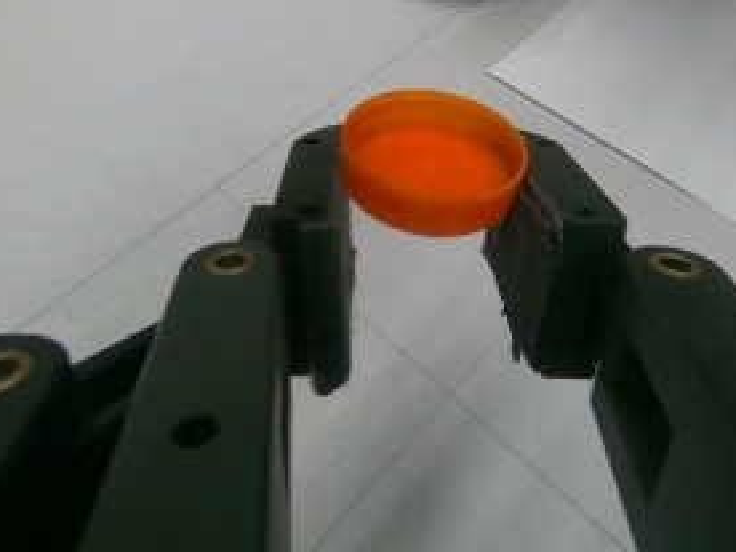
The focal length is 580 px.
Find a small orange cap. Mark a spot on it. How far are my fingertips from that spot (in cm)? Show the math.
Where the fingertips would meet: at (407, 207), depth: about 10.8 cm
Small orange cap: at (433, 174), depth: about 10.1 cm
Forward = object depth - fingertip depth = 10.1 - 10.8 = -0.7 cm
Right of the fingertips: about 0.4 cm
Down from the fingertips: about -0.5 cm
Straight-line distance = sqrt(forward^2 + right^2 + down^2) = sqrt((-0.7)^2 + 0.4^2 + (-0.5)^2) = 0.9 cm
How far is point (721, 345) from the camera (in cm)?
6.4
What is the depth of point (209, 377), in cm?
5.9
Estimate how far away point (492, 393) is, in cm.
14.5
